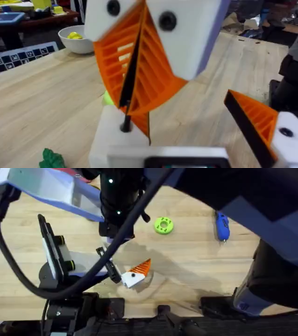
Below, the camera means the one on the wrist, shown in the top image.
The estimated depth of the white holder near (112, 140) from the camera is 11.7 cm.
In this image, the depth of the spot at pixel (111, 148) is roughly 10.4 cm.
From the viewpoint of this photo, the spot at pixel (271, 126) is 14.7 cm away.
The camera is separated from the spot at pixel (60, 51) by 63.9 cm.
